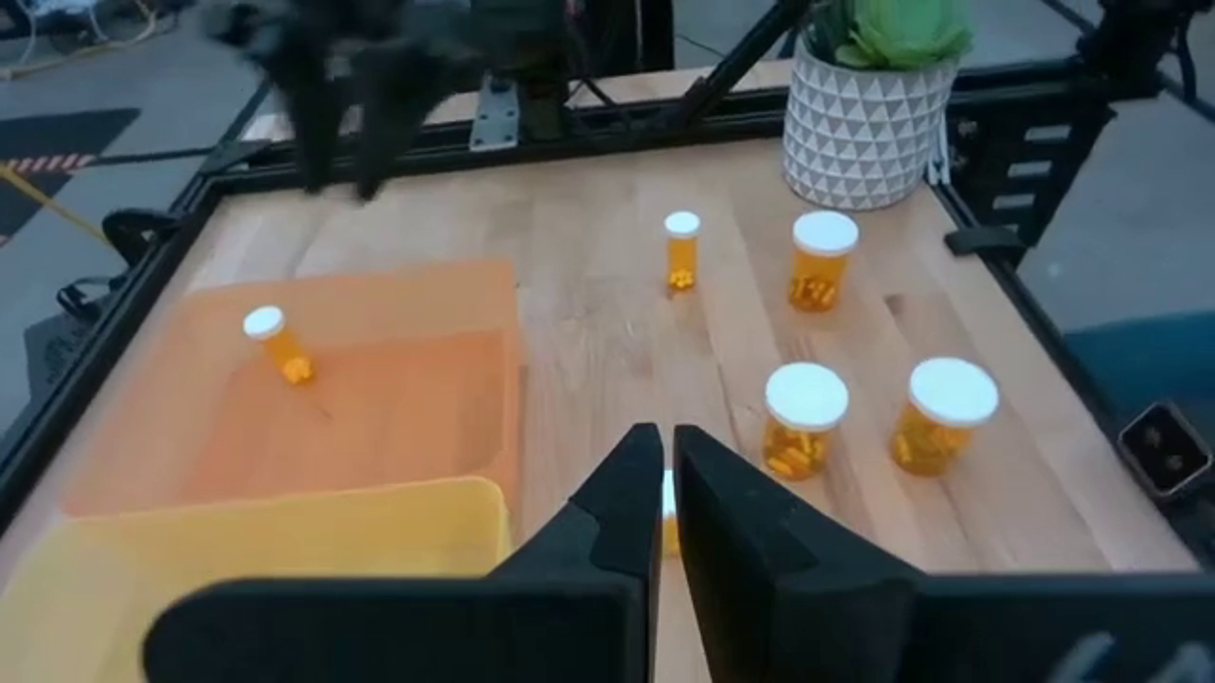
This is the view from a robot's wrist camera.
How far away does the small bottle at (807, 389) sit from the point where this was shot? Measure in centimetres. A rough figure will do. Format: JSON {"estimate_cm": 34}
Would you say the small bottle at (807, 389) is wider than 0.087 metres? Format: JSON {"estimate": false}
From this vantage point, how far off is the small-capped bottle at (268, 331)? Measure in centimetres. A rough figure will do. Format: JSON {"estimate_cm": 43}
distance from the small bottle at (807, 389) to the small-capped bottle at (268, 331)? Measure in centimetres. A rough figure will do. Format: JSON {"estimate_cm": 36}
